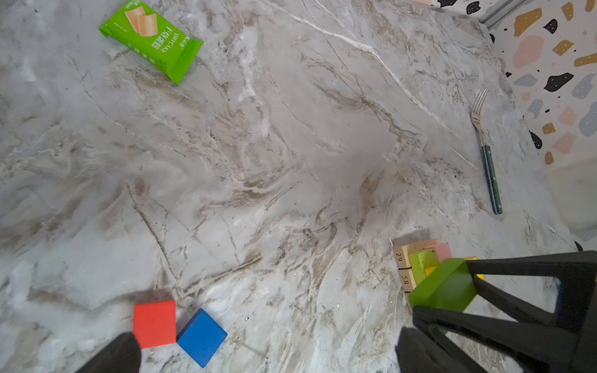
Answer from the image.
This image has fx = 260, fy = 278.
What's the camera depth reading for pixel <266, 259>? In mm, please. Roughly is fine. Answer in a sentence.
It's 265 millimeters away.
I'd like the distance from the camera to pixel <214, 5>. In mm, please. Roughly is fine. Tell me briefly.
Around 322 millimeters.
Estimate how far from the lens pixel <161, 166> is. In mm, please. Roughly is fine. Answer in a sentence.
It's 239 millimeters away.
So which is further, pixel <69, 172> or pixel <68, 29>? Answer in a sentence.
Pixel <68, 29>, it's more distant.
Checking: how far is pixel <21, 98> from my camera right now? In mm, please. Roughly is fine. Answer in a sentence.
It's 199 millimeters away.
Taking 200 millimeters as the threshold, is pixel <143, 138> beyond it from the camera?
yes
